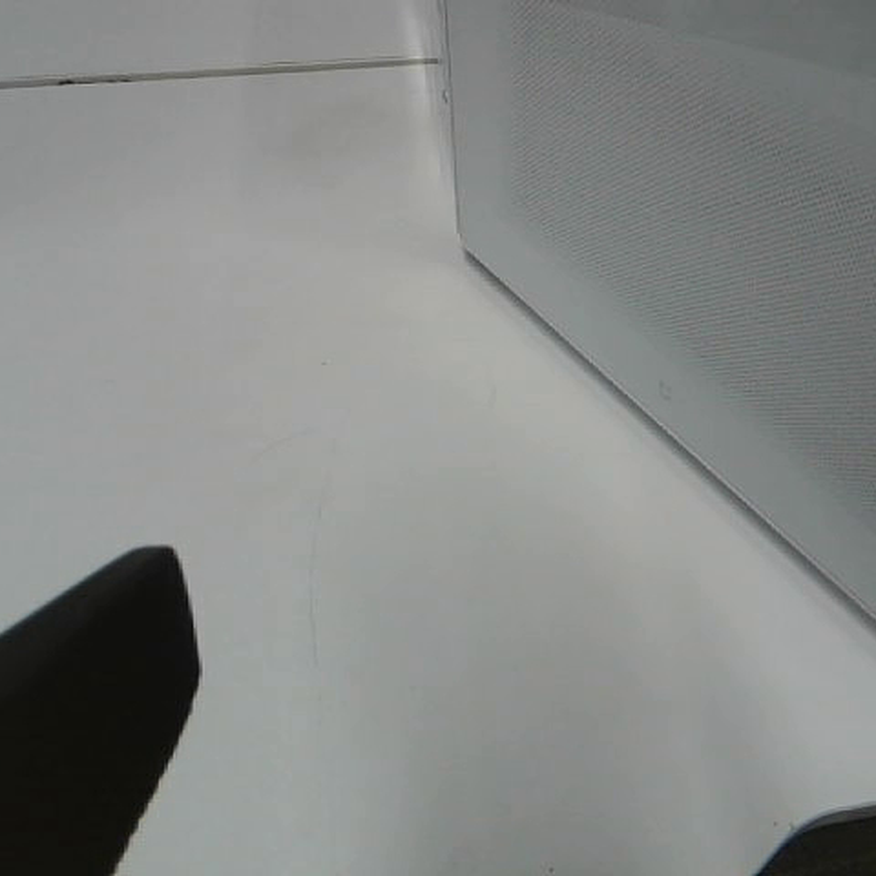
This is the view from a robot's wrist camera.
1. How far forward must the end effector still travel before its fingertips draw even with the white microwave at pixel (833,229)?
183 millimetres.
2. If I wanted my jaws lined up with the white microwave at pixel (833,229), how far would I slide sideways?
92 millimetres right.
